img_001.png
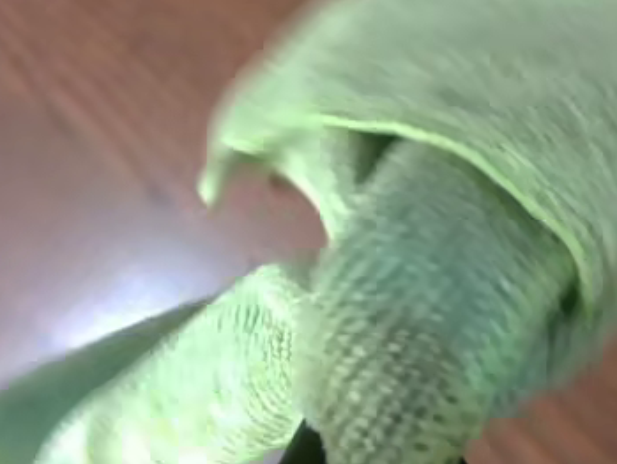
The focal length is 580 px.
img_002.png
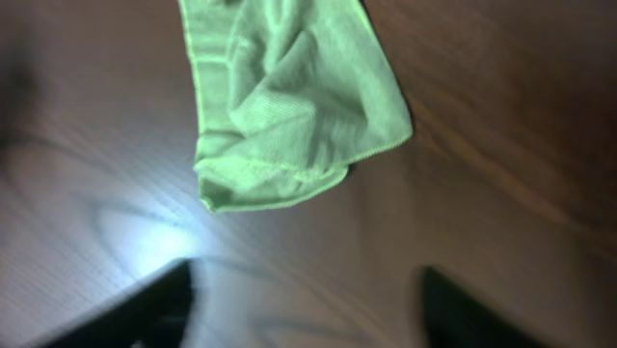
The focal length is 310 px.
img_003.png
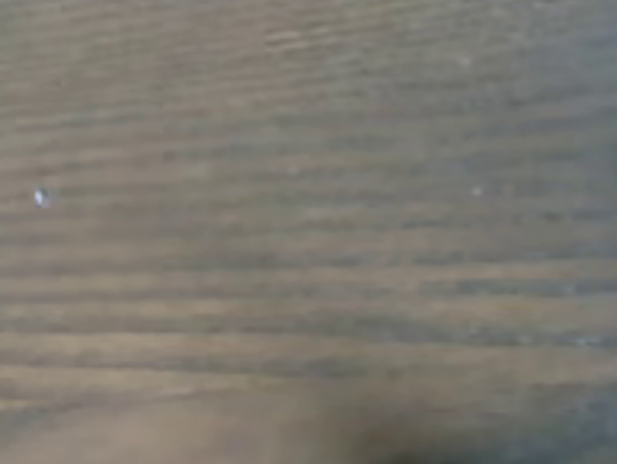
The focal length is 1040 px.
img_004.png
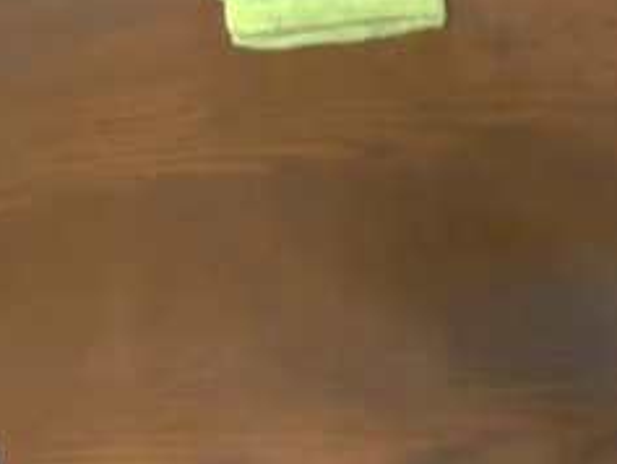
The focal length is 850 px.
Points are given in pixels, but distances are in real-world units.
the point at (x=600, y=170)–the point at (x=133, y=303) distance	29.6 cm
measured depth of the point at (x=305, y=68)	58.4 cm
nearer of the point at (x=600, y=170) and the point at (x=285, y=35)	The point at (x=600, y=170)
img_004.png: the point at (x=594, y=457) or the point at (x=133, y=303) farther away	The point at (x=133, y=303)
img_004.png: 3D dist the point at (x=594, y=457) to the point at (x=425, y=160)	20.1 cm
